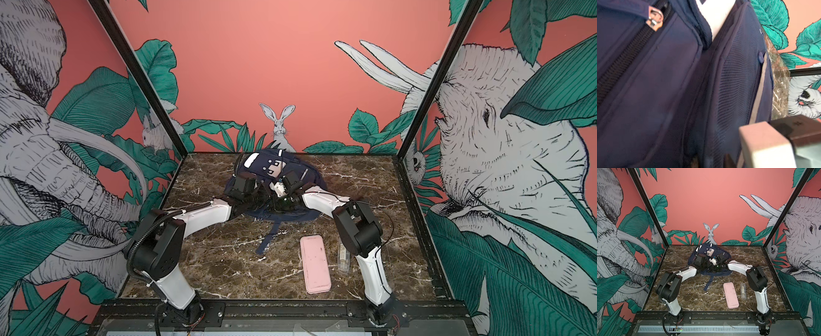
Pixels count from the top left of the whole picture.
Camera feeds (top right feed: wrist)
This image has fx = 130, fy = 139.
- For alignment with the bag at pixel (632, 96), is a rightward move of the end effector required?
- no
